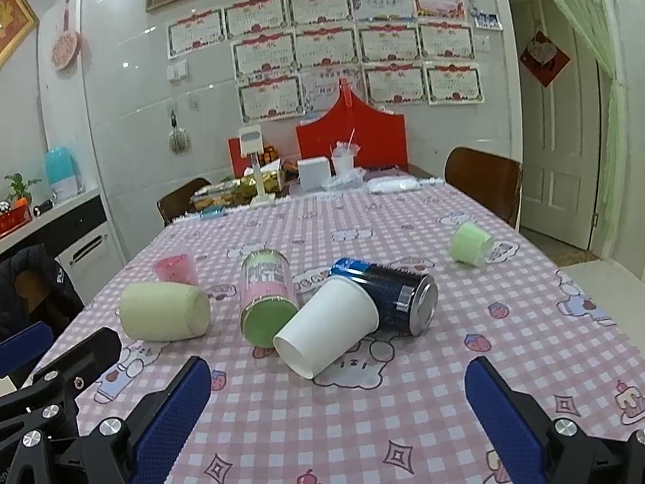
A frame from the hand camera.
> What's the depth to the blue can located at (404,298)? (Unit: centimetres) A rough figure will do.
31 centimetres.
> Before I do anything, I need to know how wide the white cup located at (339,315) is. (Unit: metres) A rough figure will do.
0.06 metres.
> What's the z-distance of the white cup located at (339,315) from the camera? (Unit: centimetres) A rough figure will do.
30 centimetres.
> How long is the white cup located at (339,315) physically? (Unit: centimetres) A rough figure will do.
10 centimetres.
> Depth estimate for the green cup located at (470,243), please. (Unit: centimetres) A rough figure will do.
43 centimetres.
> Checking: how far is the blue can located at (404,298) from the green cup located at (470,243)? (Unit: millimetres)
180 millimetres.
